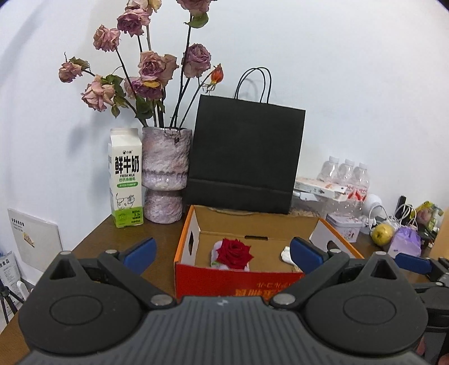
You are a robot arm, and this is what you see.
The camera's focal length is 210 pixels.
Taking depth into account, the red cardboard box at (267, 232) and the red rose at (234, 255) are 8 inches apart.
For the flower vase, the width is 4 inches.
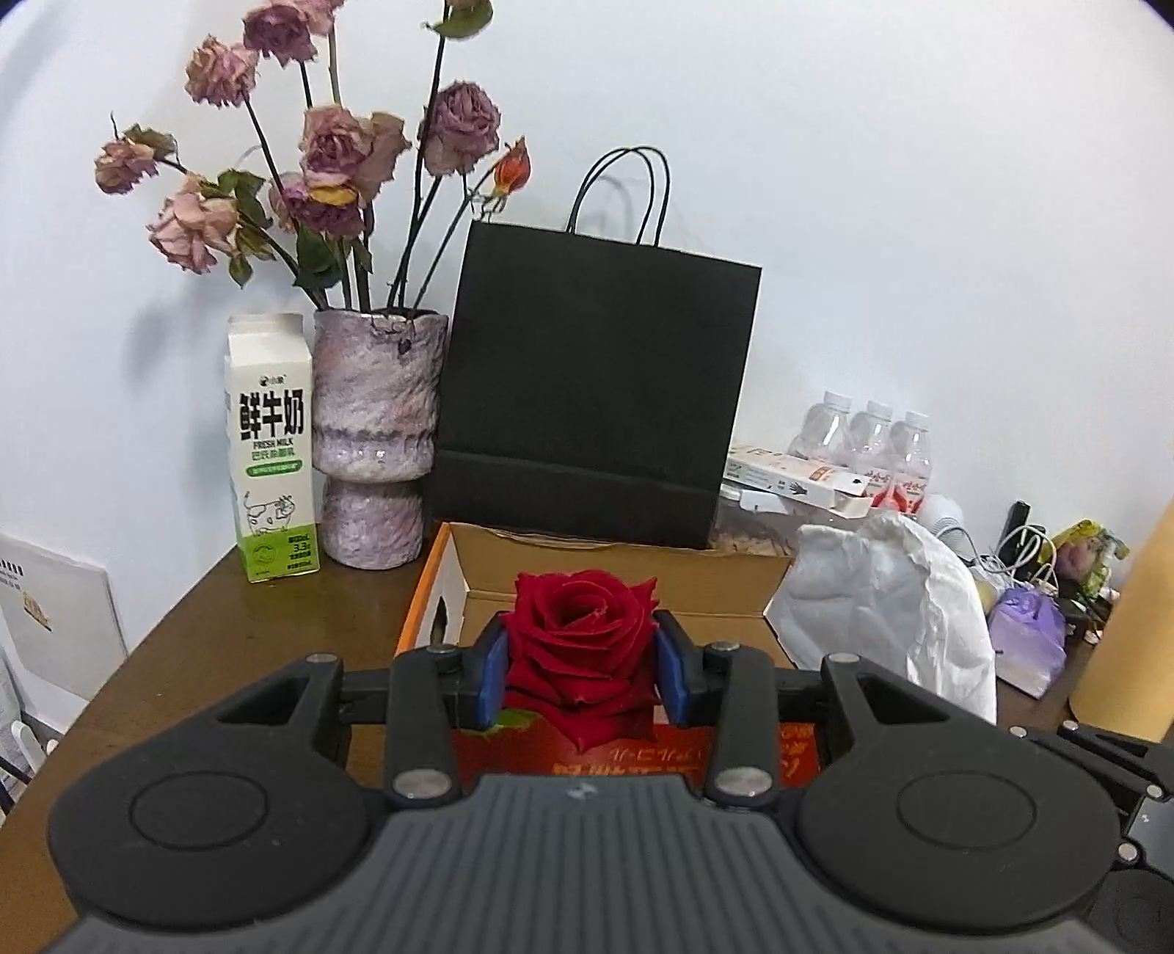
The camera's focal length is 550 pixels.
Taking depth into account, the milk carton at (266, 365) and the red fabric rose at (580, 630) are 15 inches apart.
